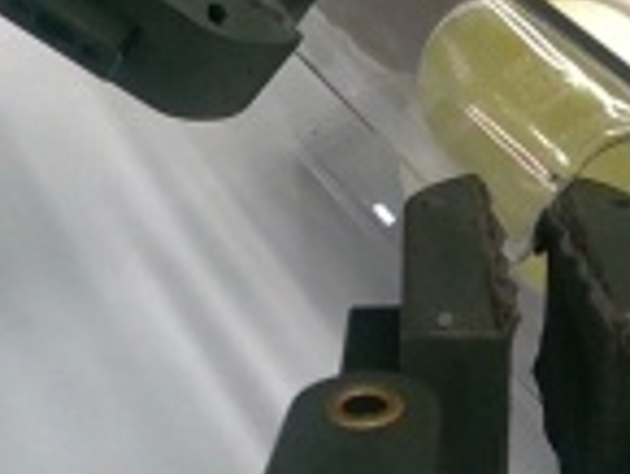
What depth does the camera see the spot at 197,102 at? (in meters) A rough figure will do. 0.13 meters.
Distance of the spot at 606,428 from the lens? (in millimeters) 73 millimeters.
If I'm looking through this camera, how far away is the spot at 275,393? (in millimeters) 198 millimeters.
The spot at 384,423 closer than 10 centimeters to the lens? Yes.
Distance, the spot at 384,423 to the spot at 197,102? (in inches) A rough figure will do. 3 inches.
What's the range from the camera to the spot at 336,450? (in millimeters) 63 millimeters.
